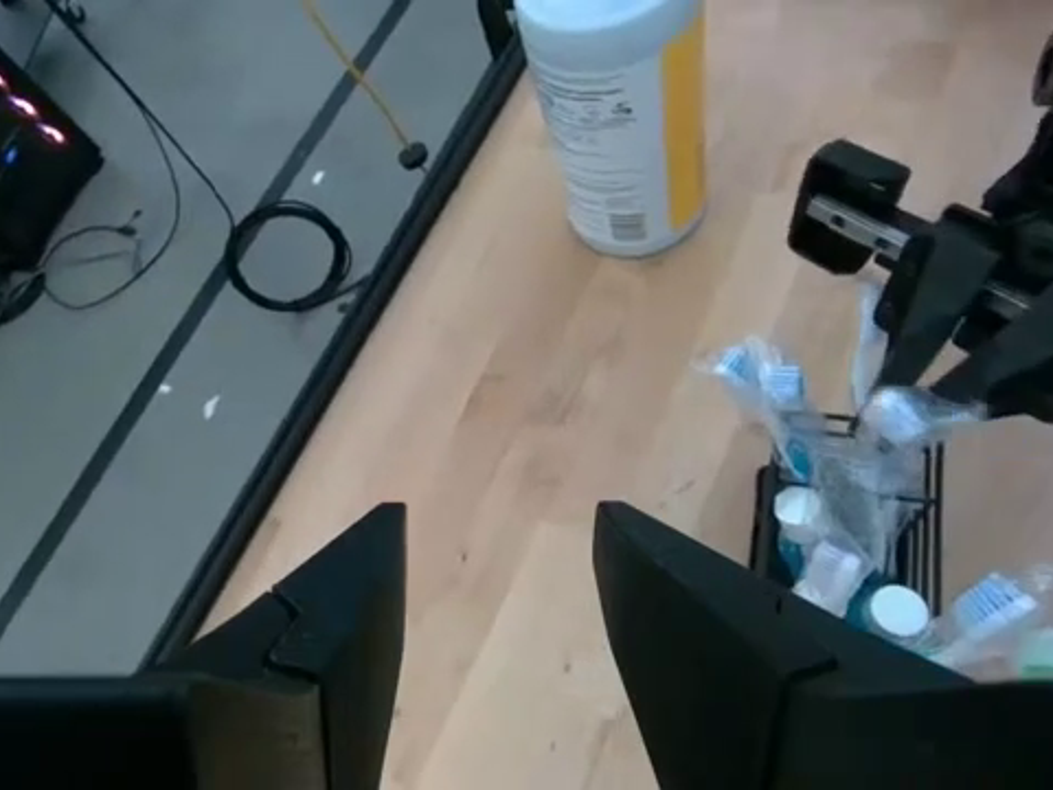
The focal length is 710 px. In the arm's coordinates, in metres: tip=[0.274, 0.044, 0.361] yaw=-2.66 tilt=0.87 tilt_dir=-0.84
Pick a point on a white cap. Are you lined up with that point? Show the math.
White cap: at (896, 604)
Spot straight below the gripper: (626, 708)
Gap right in the image ≈ 0.127 m
Gap up in the image ≈ 0.031 m
Image right, in the arm's axes = (cos(yaw), sin(yaw)) = (cos(-2.66), sin(-2.66)) = (-0.886, -0.463)
Image up, in the arm's axes = (-sin(yaw), cos(yaw)) = (0.463, -0.886)
Move = gap right · image right + gap up · image up = 0.127 · (-0.886, -0.463) + 0.031 · (0.463, -0.886) = (-0.098, -0.086) m
Goal = tip + move = (0.274, 0.044) + (-0.098, -0.086) = (0.176, -0.042) m
Length of the move = √((-0.098)² + (-0.086)²) = 0.130 m
Lined up (within 0.02 m)? 0.130 ≥ 0.02, so no
